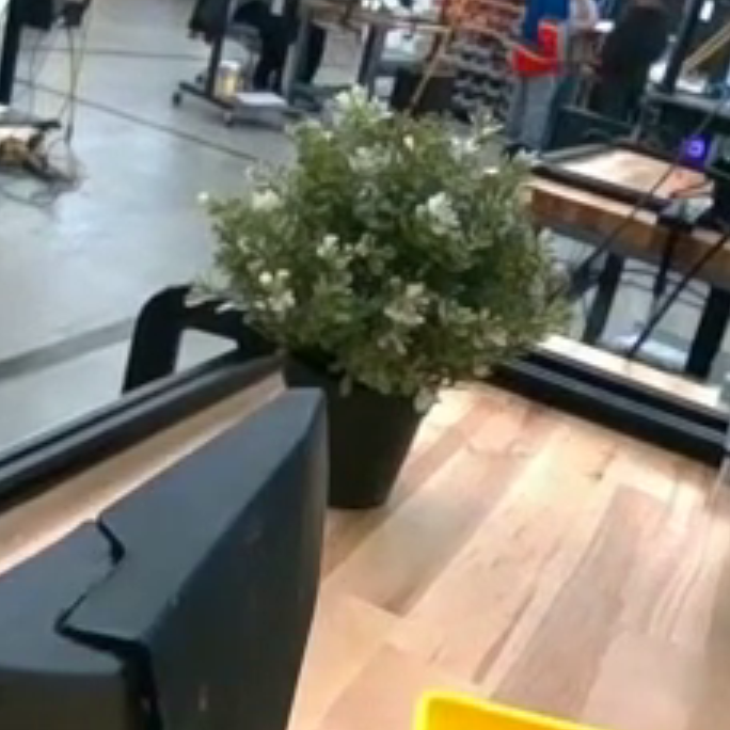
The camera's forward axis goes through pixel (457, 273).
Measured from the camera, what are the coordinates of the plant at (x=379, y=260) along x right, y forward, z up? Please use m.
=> (-0.036, 0.498, 0.005)
